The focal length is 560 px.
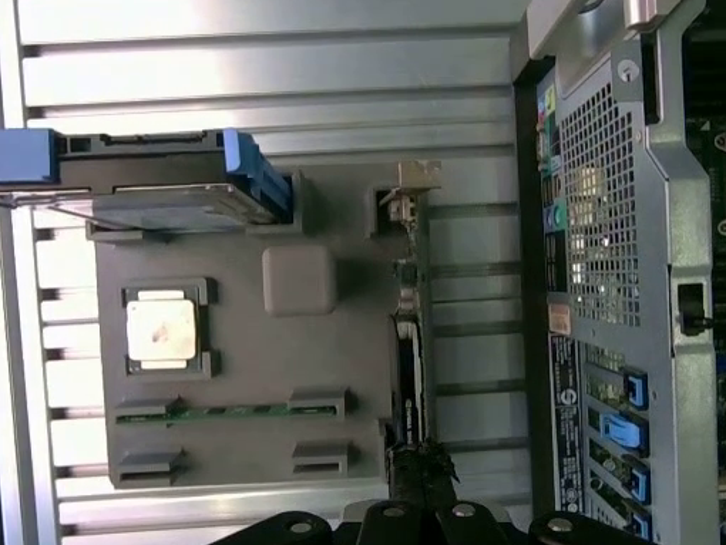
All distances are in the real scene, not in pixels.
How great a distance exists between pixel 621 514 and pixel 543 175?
0.199 m

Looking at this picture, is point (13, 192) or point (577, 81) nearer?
point (13, 192)

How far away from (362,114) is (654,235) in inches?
8.60

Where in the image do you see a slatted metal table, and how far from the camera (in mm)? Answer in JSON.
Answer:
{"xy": [268, 78], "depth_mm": 379}

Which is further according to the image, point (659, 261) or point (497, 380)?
point (497, 380)

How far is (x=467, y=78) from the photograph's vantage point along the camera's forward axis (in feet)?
1.226

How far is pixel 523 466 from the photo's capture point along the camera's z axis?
14.53 inches

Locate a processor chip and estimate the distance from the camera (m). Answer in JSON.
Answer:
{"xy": [164, 330], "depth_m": 0.354}

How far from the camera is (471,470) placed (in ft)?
1.219

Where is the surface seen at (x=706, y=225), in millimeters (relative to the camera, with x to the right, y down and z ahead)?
(129, -18, 202)

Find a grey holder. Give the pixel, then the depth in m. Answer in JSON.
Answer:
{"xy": [248, 470], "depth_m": 0.367}

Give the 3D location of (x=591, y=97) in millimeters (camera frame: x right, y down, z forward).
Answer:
(111, -85, 269)

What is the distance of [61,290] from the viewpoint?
0.384 meters

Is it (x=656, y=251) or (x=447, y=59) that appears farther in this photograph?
(x=447, y=59)

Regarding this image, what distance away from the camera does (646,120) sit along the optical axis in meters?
0.219

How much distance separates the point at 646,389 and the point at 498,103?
0.222 meters

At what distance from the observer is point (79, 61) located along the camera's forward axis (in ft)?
1.260

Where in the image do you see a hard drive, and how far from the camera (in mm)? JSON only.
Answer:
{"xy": [155, 202], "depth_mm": 248}

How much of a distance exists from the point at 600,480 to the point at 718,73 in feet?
0.876

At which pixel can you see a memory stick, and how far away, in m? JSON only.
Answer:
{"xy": [225, 411], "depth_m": 0.354}

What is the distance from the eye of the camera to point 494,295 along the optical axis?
0.372 metres

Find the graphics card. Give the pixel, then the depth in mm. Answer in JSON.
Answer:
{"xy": [407, 356], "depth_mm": 291}

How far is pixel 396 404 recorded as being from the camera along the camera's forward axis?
30.2 cm
